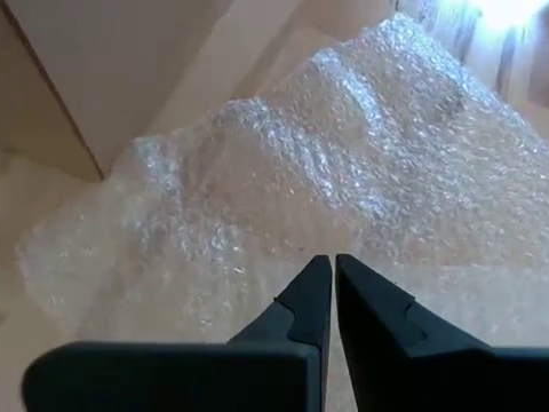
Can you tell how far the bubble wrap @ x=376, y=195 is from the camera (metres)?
0.215 metres
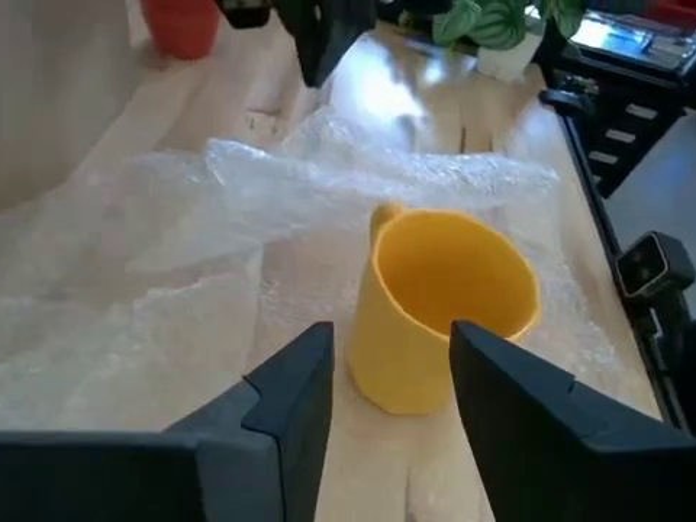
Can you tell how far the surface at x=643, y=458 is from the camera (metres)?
0.051 metres
